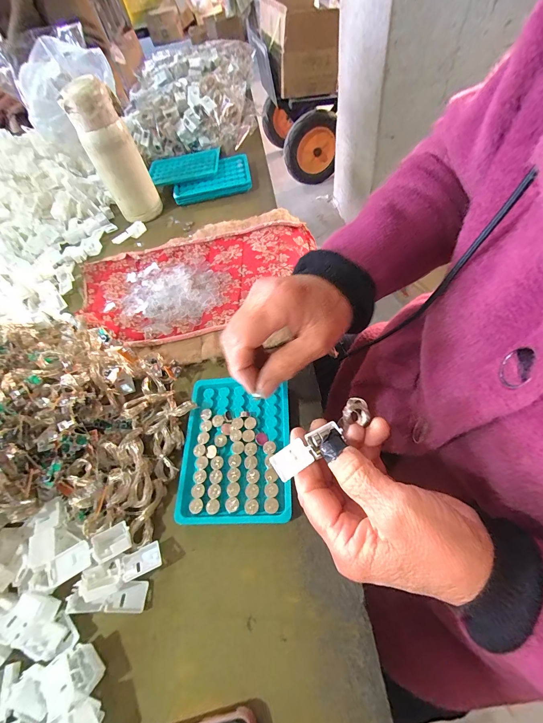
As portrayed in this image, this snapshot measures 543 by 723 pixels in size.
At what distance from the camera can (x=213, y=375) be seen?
33.7 centimetres

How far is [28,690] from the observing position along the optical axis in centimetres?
19.9

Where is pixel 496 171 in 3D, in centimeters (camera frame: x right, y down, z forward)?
(16.2, -13.7, 22.4)

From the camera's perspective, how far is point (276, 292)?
0.224 metres

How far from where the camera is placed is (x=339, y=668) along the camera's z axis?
0.652 ft

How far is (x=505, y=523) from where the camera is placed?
0.641ft

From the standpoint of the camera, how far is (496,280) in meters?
0.224

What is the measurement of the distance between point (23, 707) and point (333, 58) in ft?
6.842

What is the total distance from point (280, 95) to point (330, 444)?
1.773m

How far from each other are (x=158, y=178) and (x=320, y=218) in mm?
1195

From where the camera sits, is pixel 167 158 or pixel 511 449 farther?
pixel 167 158

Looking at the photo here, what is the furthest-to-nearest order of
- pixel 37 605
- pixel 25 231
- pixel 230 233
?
pixel 25 231, pixel 230 233, pixel 37 605

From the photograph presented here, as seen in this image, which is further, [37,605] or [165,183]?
[165,183]

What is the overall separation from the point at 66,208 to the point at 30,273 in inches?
5.66

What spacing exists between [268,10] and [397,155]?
0.957 m

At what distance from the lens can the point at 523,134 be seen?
0.656 ft

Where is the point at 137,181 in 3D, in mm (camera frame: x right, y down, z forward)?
(-200, -270, 466)

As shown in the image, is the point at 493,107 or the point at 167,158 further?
the point at 167,158

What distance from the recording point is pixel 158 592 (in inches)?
9.35

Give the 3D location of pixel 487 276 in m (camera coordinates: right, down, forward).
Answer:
(0.162, -0.064, 0.234)

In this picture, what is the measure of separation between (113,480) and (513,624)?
0.905 ft

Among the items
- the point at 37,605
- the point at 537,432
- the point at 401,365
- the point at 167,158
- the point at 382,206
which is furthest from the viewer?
the point at 167,158

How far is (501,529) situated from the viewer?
0.192m
